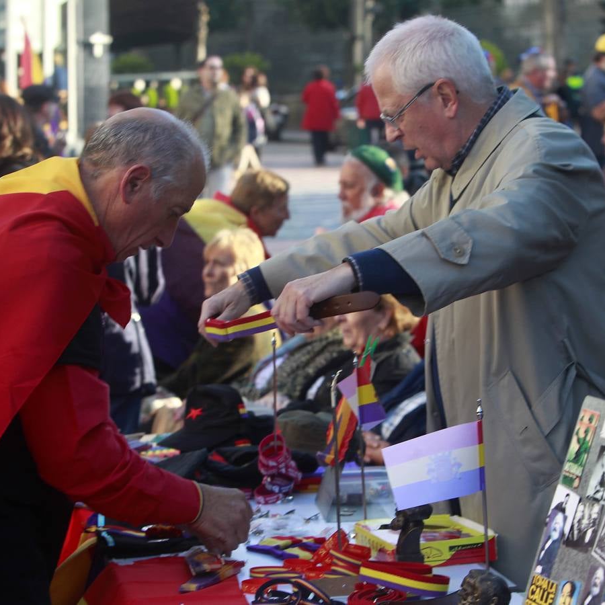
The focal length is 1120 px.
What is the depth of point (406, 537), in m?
2.47
